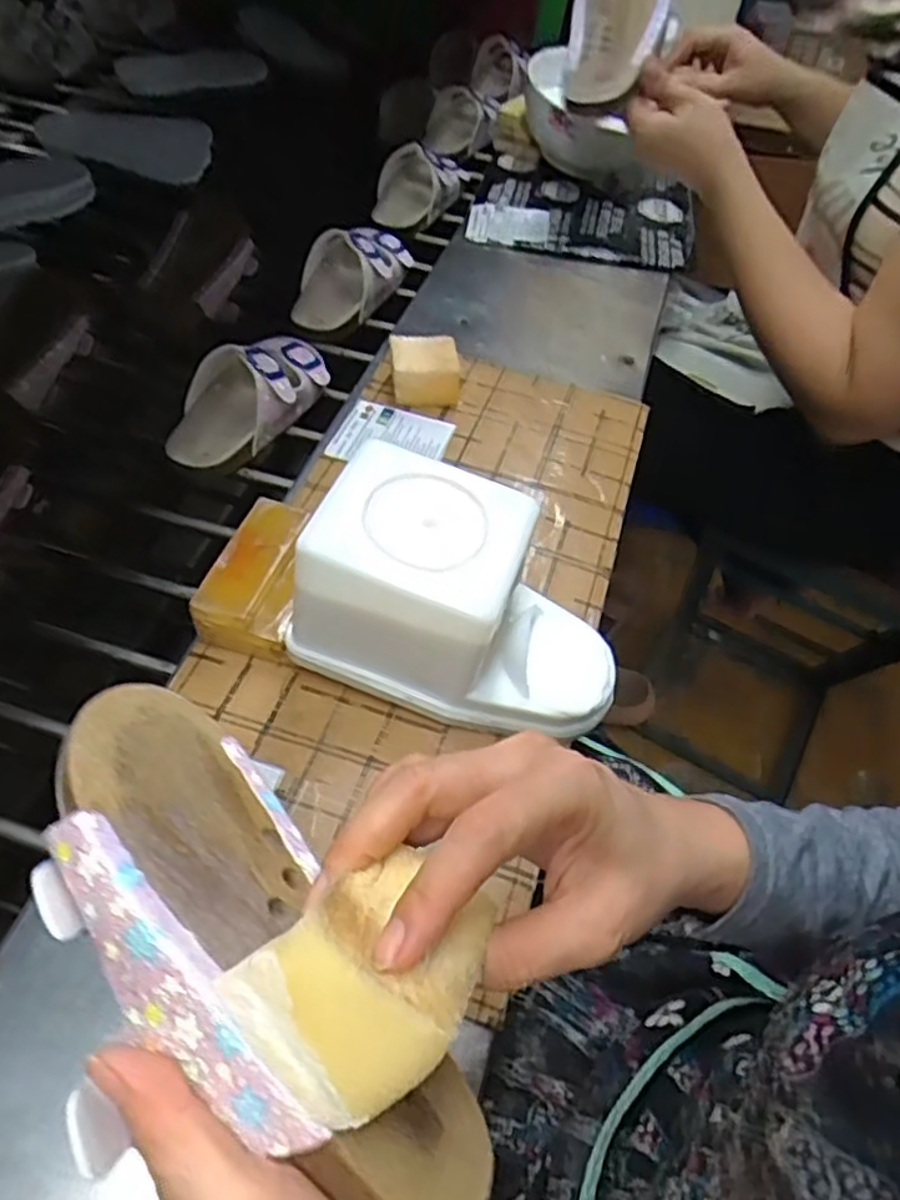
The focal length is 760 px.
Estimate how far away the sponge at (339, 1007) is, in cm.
20.7
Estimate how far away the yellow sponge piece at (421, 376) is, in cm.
62.1
